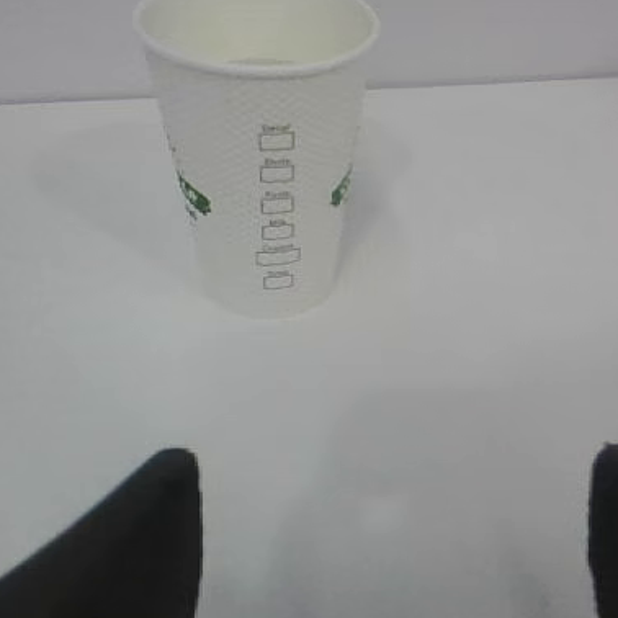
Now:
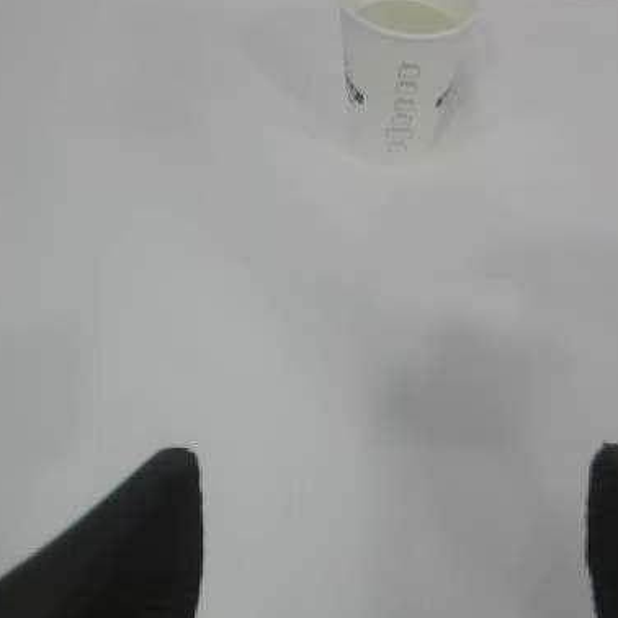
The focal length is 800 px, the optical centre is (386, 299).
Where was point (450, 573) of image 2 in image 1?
out of view
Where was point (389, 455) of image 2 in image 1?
out of view
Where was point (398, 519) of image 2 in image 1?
out of view
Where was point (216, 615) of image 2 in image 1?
out of view
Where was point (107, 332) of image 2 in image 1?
out of view
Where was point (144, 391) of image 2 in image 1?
out of view
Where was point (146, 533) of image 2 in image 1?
on the gripper
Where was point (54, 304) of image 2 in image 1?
out of view
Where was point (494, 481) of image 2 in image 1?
out of view
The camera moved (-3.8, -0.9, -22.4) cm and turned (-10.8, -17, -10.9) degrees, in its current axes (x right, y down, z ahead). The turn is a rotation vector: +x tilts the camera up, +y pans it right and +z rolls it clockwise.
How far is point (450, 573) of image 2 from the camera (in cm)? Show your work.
Match in image 1: out of view, so can't triangulate
Estimated depth ≈ 31.0 cm
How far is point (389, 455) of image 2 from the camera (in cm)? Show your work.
Match in image 1: out of view, so can't triangulate
Estimated depth ≈ 33.8 cm
